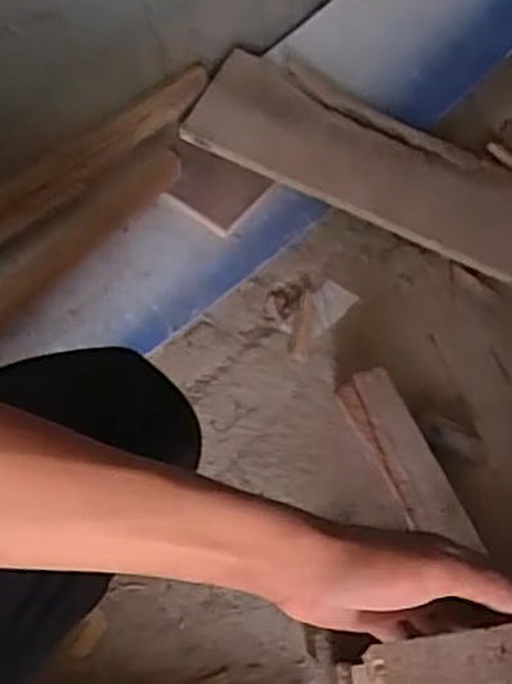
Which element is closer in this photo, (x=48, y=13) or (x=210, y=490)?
(x=210, y=490)

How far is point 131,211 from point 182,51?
233mm

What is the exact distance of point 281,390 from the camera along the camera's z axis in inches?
31.83

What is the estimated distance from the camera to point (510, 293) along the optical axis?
0.877 meters

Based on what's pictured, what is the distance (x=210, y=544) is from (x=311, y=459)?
1.234ft

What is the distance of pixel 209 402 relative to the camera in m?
0.797

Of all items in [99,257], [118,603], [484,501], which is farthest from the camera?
[99,257]

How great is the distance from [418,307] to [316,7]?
0.475 meters

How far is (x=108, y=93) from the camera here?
0.913 meters

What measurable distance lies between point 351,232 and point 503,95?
33.9 cm

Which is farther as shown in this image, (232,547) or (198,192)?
(198,192)

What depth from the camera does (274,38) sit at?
1065 millimetres

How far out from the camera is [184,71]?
0.964m

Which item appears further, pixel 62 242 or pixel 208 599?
pixel 62 242

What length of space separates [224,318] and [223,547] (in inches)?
18.30

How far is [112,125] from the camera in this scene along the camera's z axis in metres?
0.894

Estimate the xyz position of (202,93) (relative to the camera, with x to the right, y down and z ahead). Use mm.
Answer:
(-63, -294, 950)

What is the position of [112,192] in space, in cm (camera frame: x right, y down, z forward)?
(-15.8, -16.4, 88.1)

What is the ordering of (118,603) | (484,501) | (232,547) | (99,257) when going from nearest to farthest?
(232,547)
(118,603)
(484,501)
(99,257)

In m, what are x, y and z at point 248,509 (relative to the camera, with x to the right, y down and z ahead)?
(-0.004, 0.086, 0.404)

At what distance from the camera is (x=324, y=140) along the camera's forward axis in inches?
36.65

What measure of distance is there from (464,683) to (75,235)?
63.0cm

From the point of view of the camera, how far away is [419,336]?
860mm
